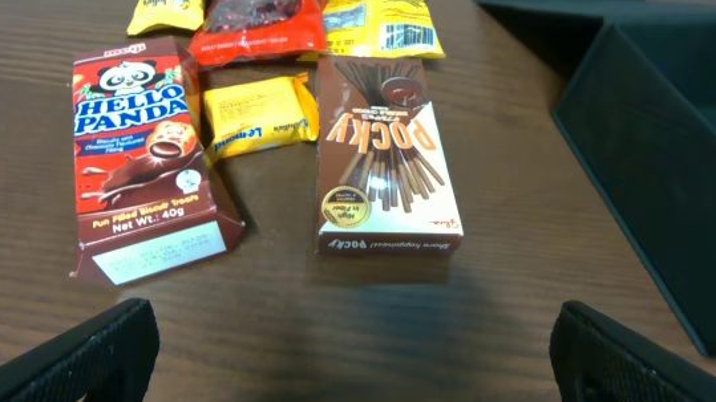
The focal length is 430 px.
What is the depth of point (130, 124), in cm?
21.9
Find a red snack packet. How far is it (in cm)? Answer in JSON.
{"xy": [263, 24], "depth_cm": 30.7}
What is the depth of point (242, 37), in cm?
30.5
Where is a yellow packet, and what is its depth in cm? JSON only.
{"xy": [261, 112], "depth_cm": 26.5}
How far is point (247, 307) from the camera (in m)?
0.214
